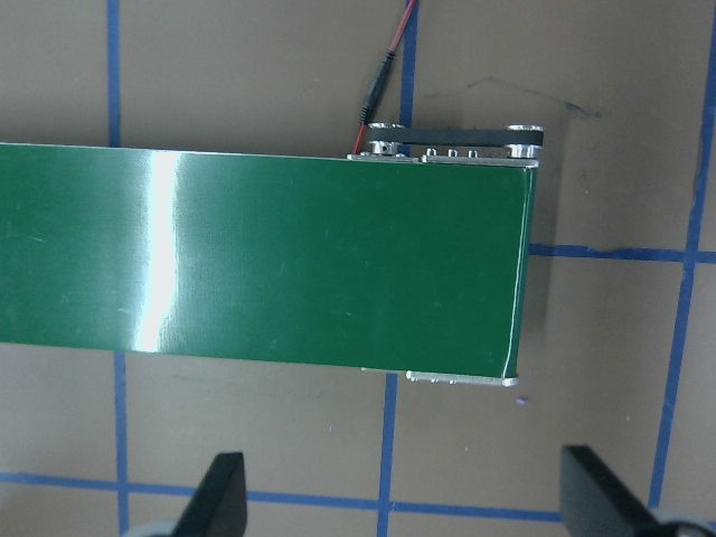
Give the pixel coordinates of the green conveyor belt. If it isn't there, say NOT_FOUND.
(263, 263)
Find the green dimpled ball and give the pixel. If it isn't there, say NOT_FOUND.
NOT_FOUND
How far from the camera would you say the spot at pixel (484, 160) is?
about 35.5 cm
